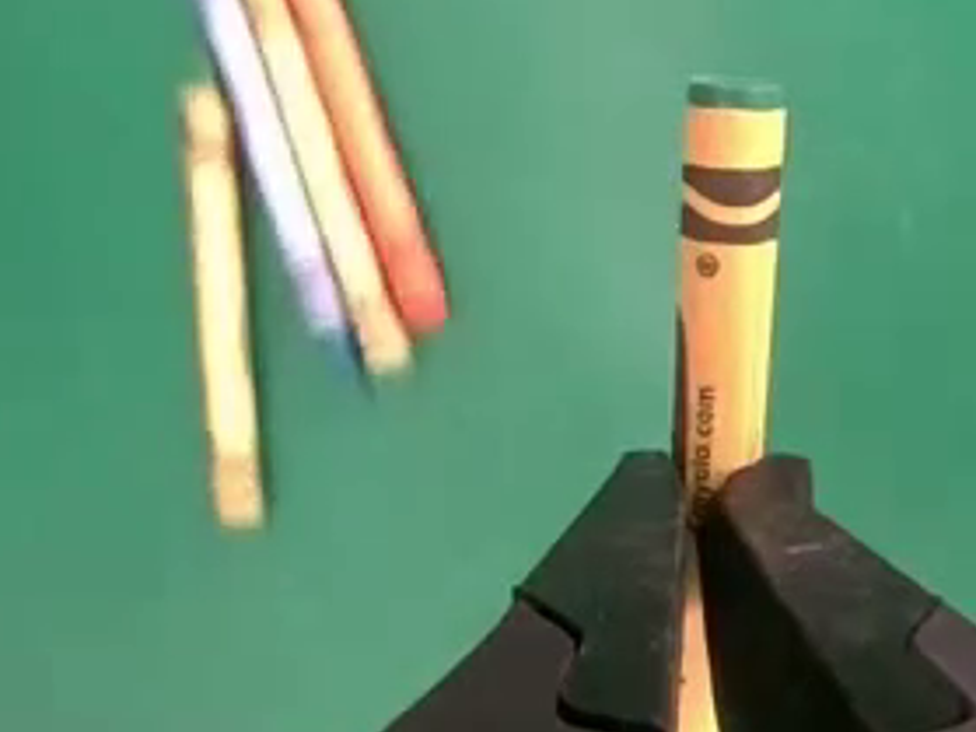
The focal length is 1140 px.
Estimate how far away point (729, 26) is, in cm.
20.2
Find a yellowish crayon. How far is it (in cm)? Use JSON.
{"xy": [732, 127], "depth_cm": 9.4}
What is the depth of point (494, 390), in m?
0.210
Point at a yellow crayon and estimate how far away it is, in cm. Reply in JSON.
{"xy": [211, 180], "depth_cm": 21.4}
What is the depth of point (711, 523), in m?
0.095
